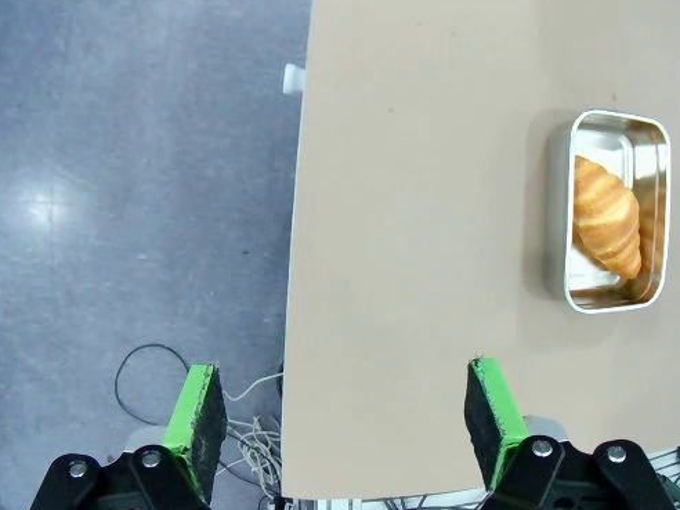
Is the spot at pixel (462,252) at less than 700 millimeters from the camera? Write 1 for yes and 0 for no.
1
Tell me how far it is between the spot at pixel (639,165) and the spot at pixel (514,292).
Approx. 194 millimeters
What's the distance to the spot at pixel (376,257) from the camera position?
Approx. 438 millimeters
